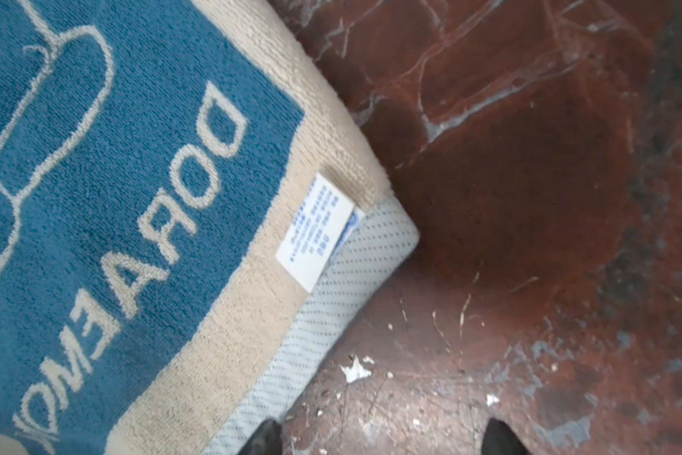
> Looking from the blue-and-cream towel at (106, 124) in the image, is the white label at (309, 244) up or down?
down
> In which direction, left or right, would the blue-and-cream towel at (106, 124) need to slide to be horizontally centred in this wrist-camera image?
right
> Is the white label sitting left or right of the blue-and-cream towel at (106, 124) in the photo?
right
